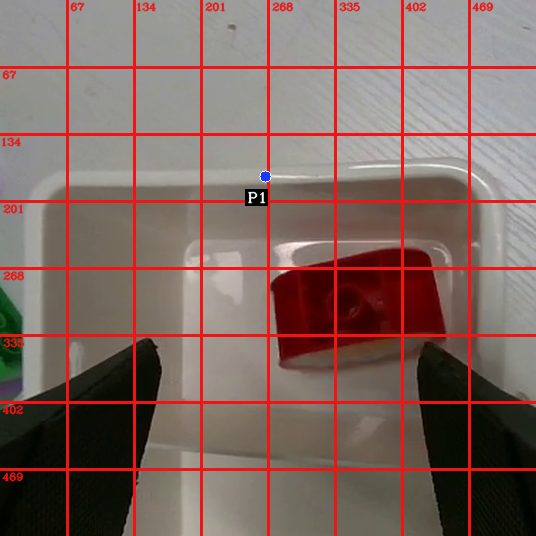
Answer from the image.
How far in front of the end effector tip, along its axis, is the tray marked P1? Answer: 4.1 cm
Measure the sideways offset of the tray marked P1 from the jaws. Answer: left by 0.6 cm
